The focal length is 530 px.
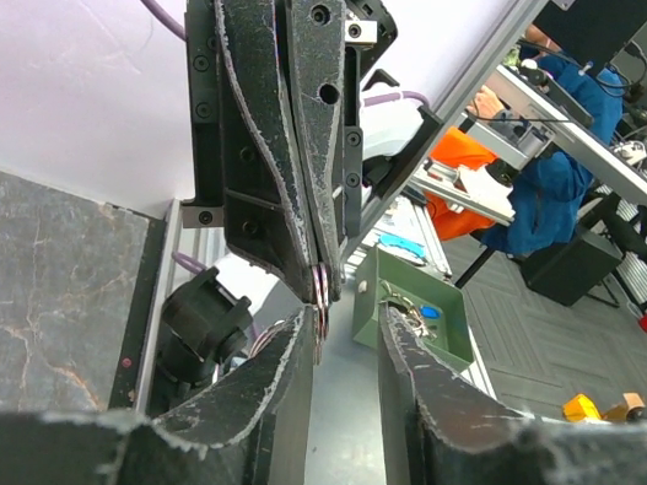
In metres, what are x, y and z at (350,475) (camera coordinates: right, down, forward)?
(0.034, 0.289, 0.649)

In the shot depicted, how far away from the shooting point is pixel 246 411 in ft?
0.249

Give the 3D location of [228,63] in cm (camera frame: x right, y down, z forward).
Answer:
(-3.4, -6.6, 19.7)

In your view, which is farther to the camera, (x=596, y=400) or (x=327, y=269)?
(x=596, y=400)

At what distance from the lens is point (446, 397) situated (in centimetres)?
8.2

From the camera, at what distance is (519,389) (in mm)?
2382

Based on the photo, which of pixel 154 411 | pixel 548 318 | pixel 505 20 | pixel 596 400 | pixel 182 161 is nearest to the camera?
pixel 154 411

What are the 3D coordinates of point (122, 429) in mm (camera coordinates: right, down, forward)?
(-12, 12, 33)

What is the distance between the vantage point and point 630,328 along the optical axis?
11.902 feet

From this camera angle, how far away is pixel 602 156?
0.847 metres

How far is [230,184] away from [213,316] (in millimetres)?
345

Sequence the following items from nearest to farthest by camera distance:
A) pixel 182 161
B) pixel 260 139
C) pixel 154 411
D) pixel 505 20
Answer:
1. pixel 260 139
2. pixel 154 411
3. pixel 505 20
4. pixel 182 161

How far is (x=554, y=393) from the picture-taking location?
8.249 feet

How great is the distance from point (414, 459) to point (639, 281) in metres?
4.635

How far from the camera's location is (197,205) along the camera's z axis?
0.236m

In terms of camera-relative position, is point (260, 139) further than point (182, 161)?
No

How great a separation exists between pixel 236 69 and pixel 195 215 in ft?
0.226

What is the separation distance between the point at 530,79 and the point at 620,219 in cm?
321.1

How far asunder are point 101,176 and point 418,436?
0.821 m

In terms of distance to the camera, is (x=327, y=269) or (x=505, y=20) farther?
(x=505, y=20)

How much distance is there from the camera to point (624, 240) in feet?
11.807

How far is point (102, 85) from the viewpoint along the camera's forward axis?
0.716 metres

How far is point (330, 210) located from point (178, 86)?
24.52 inches
